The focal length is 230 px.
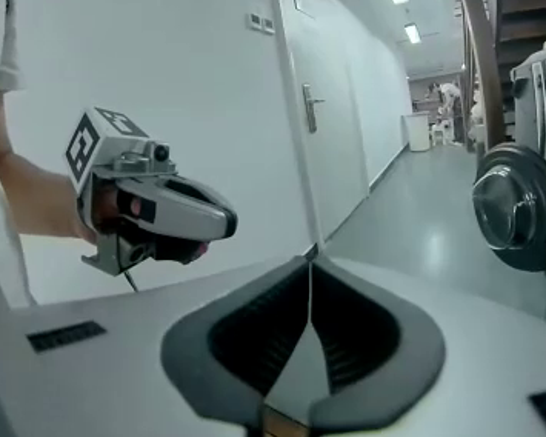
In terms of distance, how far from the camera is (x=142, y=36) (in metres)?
0.621

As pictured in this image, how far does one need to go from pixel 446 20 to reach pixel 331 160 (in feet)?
12.370

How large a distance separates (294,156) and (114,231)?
1260mm

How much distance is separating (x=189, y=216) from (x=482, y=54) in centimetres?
219.0

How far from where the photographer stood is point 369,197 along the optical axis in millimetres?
2348

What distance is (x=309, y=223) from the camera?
5.140ft

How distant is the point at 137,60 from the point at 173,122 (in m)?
0.258

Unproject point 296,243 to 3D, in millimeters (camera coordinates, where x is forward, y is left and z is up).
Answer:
(1460, -139, -159)

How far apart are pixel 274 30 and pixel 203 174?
99.7cm

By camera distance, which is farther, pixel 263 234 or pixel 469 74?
pixel 469 74

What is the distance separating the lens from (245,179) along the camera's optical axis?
110.6cm

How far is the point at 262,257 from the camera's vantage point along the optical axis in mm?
1237

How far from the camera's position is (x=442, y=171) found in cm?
251.3

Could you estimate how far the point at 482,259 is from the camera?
105.4cm

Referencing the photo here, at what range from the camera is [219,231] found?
0.182 m

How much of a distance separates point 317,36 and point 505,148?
162.0cm

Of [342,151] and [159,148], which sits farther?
[342,151]

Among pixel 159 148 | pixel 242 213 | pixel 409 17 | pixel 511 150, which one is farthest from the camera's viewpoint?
pixel 409 17

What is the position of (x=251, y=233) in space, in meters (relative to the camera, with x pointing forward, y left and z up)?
(1.170, 0.105, -0.072)

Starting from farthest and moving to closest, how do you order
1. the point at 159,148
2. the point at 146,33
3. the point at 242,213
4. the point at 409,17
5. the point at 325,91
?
the point at 409,17
the point at 325,91
the point at 242,213
the point at 146,33
the point at 159,148

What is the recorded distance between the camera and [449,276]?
1069mm

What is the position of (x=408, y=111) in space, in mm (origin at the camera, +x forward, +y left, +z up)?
(3540, -2575, 1933)

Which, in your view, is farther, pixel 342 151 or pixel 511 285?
pixel 342 151
